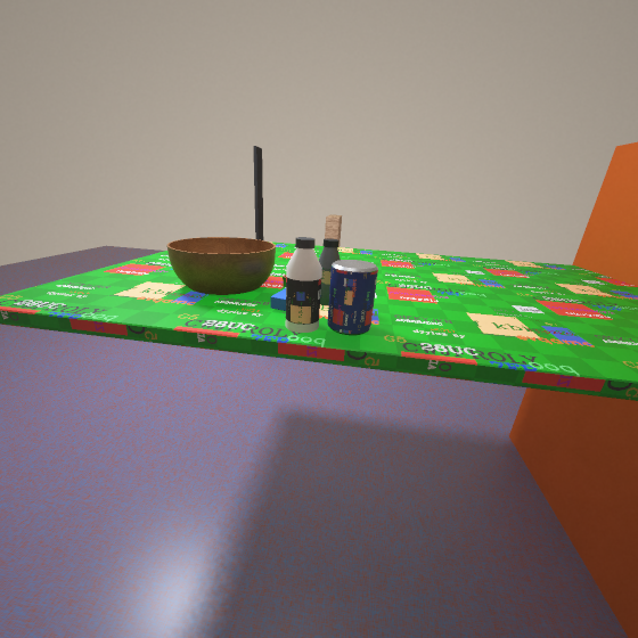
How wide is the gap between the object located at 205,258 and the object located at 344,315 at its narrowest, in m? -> 0.196 m
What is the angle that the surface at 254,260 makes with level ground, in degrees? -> 87 deg
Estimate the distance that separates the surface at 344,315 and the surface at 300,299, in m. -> 0.074 m
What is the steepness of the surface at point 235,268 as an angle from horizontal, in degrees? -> 83 deg
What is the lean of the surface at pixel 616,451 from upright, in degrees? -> 0 deg
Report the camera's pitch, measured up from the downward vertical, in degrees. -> 68 deg
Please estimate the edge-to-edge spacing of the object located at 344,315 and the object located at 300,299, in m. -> 0.015 m
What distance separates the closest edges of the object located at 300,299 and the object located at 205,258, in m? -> 0.150 m
